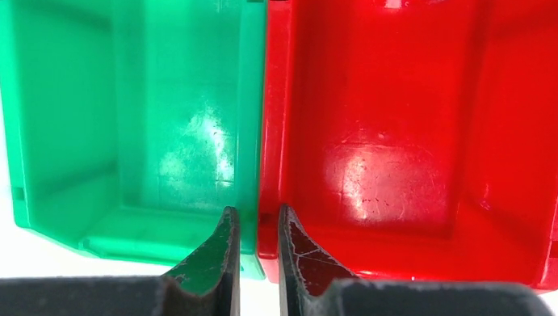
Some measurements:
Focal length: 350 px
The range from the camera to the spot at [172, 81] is 21.8 centimetres.
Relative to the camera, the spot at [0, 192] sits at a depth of 25.0 centimetres.
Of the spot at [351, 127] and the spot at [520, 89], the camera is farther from the spot at [351, 127].
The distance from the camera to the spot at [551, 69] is 15.0 centimetres.
